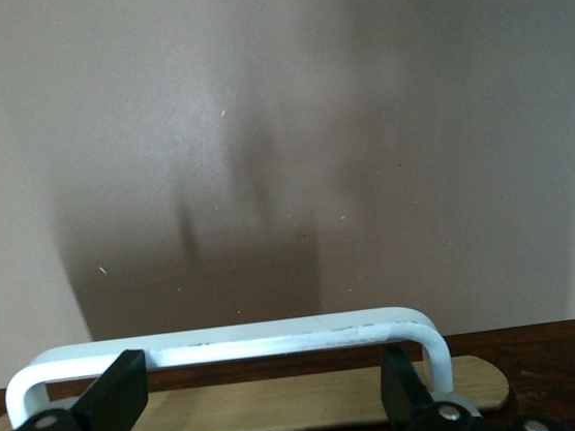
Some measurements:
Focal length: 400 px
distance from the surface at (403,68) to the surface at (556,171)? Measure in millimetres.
roughly 123 mm

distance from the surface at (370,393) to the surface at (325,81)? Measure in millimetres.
roughly 176 mm

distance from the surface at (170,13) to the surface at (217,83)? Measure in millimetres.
roughly 47 mm

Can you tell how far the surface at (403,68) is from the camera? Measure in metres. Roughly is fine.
roughly 0.24 m

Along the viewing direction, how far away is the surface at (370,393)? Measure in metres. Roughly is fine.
roughly 0.16 m

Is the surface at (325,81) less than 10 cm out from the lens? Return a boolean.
false

